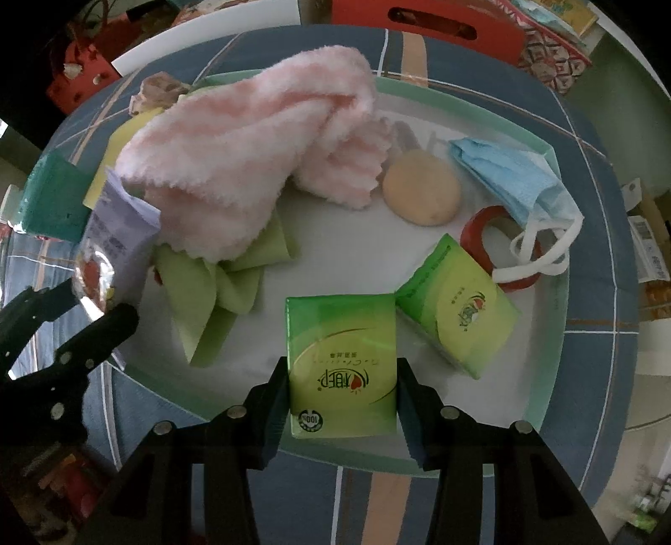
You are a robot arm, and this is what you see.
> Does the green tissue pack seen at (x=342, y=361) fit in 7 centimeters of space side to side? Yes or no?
Yes.
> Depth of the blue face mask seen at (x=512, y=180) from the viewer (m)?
~0.098 meters.
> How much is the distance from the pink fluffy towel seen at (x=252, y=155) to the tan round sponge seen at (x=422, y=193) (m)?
~0.097 meters.
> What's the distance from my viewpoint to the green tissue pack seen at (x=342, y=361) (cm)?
~10.9 centimeters.
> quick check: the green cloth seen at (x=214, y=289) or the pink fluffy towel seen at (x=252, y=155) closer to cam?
The pink fluffy towel.
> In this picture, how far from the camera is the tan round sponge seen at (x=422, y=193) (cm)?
~13.9 centimeters.
